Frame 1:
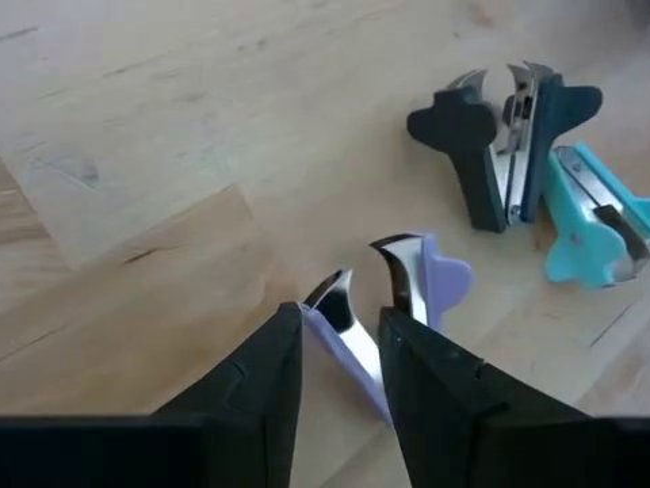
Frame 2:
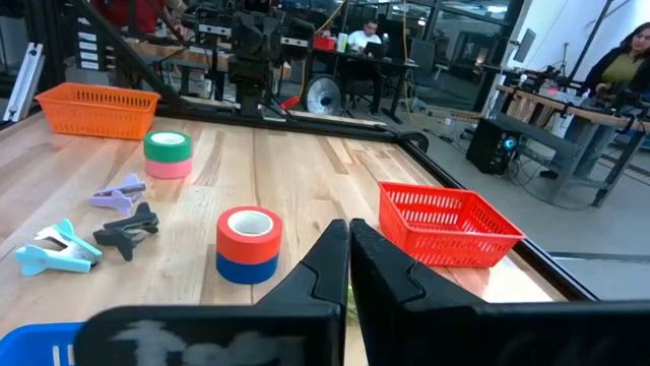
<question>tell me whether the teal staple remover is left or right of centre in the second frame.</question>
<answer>left</answer>
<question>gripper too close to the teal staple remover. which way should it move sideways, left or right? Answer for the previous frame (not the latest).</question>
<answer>left</answer>
